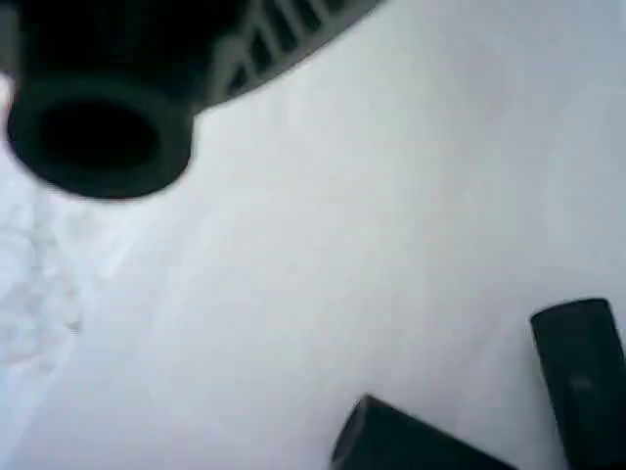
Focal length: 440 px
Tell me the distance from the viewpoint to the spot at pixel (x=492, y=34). approx. 20.2 centimeters
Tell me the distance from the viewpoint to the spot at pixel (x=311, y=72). approx. 20.8 centimeters
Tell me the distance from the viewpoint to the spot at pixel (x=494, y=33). approx. 20.2 centimeters
